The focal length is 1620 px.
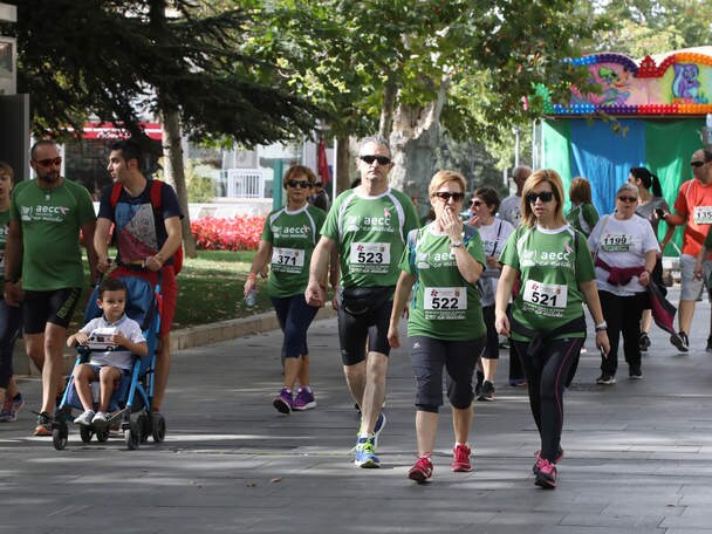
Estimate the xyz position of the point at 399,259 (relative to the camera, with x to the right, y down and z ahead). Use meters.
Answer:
(0.26, -0.05, 9.69)

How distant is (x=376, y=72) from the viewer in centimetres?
2575

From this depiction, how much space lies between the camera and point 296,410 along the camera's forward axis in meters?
11.7

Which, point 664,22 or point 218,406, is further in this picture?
point 664,22

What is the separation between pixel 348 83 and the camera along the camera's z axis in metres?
25.5

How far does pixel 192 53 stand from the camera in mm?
19727

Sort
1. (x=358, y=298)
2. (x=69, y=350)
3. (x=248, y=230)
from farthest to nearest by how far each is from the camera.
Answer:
(x=248, y=230)
(x=69, y=350)
(x=358, y=298)

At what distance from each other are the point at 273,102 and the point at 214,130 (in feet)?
2.66

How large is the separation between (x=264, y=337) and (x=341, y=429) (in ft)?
24.5

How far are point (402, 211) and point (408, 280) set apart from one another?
0.90m

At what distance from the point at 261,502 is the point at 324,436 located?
2503mm

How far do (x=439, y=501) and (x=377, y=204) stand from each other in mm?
2350

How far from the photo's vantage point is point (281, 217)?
40.2ft

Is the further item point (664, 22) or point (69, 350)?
point (664, 22)

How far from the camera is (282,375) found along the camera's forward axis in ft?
46.7

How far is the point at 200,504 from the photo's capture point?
7822mm

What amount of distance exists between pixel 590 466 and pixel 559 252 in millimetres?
1218

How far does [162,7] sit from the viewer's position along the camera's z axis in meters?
20.9

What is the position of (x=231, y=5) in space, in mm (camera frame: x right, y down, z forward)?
(-2885, -6055, 37536)

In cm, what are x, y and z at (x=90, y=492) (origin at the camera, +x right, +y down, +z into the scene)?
(-133, 113, 815)

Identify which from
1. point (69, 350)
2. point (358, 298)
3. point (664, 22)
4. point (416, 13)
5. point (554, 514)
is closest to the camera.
point (554, 514)

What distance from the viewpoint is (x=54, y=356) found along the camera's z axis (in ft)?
33.4

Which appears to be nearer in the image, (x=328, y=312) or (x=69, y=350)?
(x=69, y=350)
